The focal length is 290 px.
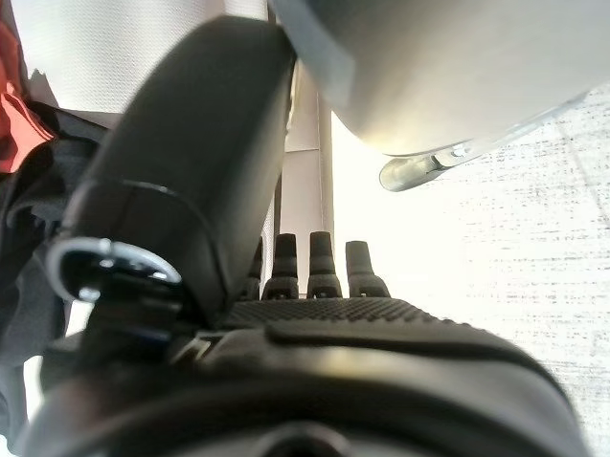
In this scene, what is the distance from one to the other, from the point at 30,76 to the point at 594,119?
29.63 inches

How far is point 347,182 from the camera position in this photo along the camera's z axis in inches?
23.22

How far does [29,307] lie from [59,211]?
0.411 ft

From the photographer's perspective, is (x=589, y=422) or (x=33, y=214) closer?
(x=33, y=214)

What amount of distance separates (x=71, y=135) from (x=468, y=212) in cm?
59.3

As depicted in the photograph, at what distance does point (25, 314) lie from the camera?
305mm

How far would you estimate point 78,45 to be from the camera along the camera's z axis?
293 millimetres

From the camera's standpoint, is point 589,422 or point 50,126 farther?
point 589,422

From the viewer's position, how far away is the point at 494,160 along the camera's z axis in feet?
1.672

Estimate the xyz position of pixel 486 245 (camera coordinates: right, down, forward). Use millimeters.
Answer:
(317, 29, 535)

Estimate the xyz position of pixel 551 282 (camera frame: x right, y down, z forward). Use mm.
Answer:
(410, 90, 515)

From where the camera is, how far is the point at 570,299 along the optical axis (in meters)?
0.511

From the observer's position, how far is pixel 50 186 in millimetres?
280

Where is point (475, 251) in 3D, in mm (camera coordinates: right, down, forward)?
(302, 41, 542)

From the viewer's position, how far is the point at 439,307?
1.892 feet

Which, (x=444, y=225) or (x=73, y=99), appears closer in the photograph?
(x=73, y=99)

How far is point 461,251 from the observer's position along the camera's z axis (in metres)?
0.549

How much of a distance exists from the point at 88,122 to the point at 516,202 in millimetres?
627

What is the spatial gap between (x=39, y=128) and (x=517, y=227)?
681 mm

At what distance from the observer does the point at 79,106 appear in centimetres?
30.4

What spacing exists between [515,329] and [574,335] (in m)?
0.084
